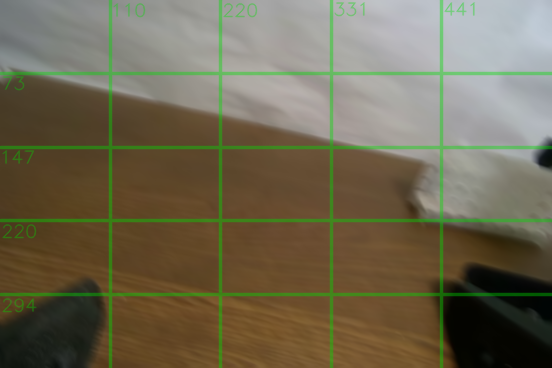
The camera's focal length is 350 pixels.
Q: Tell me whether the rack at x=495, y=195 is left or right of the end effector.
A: right
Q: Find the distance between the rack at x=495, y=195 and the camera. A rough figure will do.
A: around 44 cm
